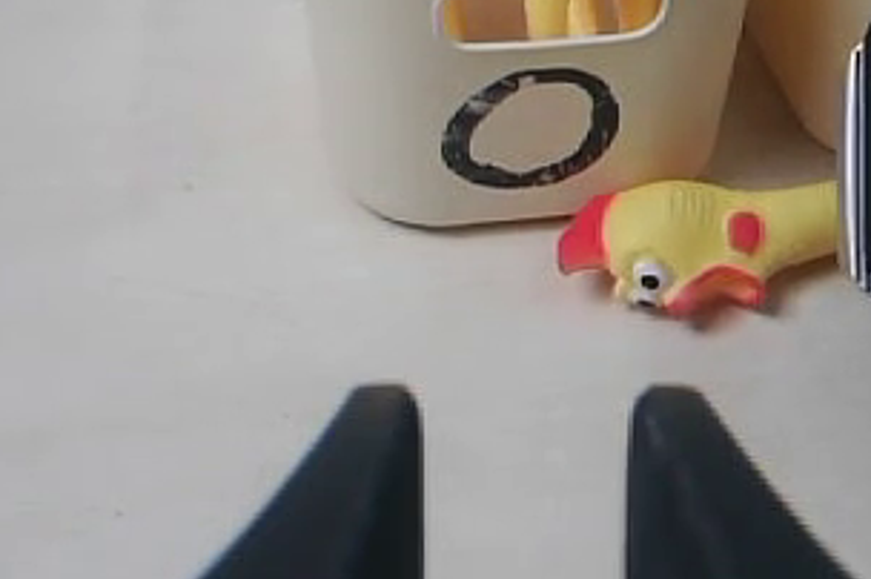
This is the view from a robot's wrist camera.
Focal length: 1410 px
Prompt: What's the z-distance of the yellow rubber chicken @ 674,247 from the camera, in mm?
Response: 495 millimeters

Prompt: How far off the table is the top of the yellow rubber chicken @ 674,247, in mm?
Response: 37 millimeters

